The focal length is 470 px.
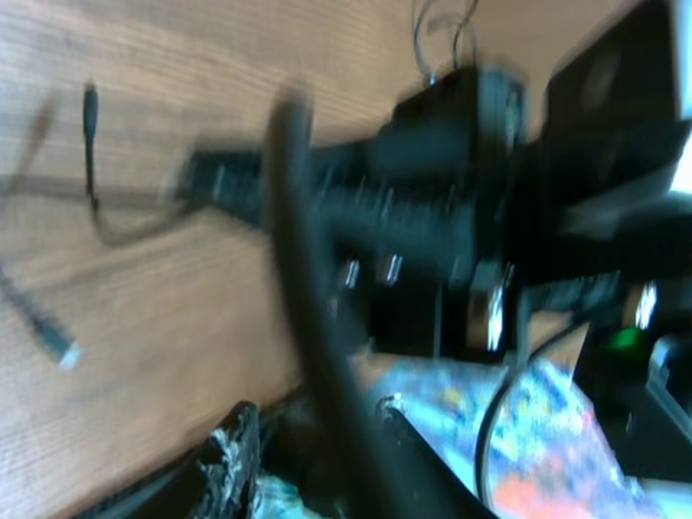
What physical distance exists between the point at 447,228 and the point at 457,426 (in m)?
0.978

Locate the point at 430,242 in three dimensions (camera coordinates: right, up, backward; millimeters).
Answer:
(23, 5, -130)

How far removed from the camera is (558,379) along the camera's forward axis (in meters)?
0.885

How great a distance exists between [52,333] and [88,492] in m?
0.137

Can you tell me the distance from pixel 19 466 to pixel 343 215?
332 mm

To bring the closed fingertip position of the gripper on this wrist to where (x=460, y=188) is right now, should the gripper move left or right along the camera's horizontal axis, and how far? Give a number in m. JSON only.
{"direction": "right", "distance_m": 0.039}

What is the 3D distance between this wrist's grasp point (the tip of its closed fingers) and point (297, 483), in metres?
0.371

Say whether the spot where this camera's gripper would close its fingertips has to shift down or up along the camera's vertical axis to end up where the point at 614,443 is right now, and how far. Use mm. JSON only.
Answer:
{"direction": "down", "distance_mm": 48}

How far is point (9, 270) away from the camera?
292 millimetres

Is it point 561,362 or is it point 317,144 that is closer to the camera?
point 317,144

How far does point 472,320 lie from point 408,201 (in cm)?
4.5

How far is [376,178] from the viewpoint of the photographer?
0.132 metres

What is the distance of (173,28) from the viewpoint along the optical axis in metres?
0.372

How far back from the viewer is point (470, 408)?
3.256ft

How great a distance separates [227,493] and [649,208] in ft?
0.307

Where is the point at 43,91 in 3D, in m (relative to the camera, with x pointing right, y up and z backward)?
(-0.199, 0.110, -0.296)

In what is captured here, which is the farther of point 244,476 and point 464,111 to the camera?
point 464,111

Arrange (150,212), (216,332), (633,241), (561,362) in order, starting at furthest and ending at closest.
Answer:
1. (561,362)
2. (216,332)
3. (150,212)
4. (633,241)

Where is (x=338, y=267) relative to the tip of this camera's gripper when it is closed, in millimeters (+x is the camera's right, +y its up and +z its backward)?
(3, 31, -69)

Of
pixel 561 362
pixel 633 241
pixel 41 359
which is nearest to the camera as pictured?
pixel 633 241

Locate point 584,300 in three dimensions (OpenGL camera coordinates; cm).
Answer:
(9.7, -1.7, -19.5)

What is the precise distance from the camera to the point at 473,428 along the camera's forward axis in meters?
0.994

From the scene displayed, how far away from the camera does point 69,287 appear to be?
326 mm

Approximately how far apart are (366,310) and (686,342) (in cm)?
13.3

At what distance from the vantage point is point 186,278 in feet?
1.356

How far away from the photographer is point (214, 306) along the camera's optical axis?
1.457ft

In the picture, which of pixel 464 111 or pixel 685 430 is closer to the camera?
pixel 464 111
